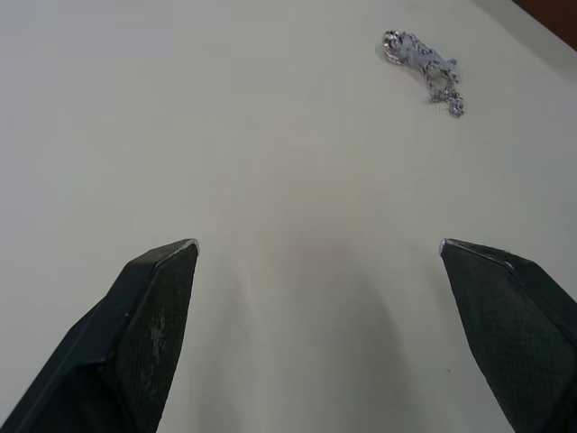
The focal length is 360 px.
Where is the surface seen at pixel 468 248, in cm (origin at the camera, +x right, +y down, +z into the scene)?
(4.4, 0.8, 8.6)

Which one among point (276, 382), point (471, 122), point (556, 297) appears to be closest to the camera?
point (556, 297)

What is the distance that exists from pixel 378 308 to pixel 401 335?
0.012m

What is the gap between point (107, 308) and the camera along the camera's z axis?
2.44 inches

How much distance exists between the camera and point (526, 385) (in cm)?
6.6

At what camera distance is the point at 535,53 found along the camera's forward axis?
0.651ft

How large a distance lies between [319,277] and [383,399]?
1.84 inches

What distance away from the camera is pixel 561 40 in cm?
20.1

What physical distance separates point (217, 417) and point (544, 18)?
259 mm

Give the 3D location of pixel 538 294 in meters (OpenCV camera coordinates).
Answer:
(0.046, 0.015, 0.065)

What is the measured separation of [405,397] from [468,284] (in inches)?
1.90

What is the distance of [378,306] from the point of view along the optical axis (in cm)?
13.0

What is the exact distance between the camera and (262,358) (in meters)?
0.123

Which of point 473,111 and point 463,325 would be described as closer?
point 463,325

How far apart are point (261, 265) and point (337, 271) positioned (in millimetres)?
30

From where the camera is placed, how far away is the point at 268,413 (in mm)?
114

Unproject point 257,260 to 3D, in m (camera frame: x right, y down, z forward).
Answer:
(-0.013, 0.018, 0.143)

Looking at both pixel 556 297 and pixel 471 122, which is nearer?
pixel 556 297

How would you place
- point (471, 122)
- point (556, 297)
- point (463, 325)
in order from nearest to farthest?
point (556, 297), point (463, 325), point (471, 122)

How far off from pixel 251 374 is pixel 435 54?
18.1 cm

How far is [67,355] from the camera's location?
2.21 inches

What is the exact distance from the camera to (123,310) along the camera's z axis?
62mm

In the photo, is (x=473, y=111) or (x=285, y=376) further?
(x=473, y=111)
